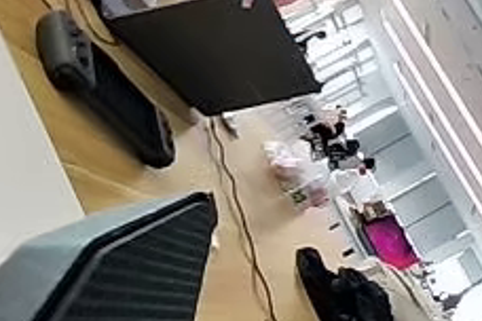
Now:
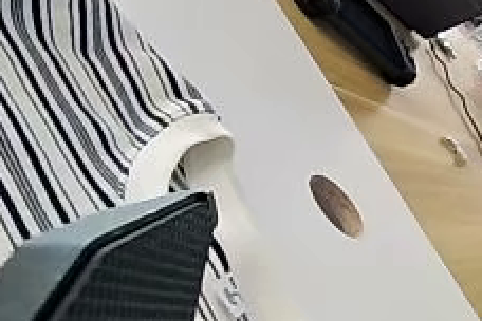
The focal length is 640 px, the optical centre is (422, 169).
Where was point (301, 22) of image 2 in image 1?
[46, 95]
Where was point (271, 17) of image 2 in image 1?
[8, 90]
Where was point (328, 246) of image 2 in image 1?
out of view
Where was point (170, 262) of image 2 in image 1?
on the gripper
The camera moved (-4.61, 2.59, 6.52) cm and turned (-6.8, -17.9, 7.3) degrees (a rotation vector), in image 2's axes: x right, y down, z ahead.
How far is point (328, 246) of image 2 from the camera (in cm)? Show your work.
Same point in image 1: out of view, so can't triangulate
Depth by eye ~ 36.4 cm
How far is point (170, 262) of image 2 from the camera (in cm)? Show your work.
Same point in image 1: it moves with the camera, so can't triangulate
Depth by eye ~ 8.9 cm
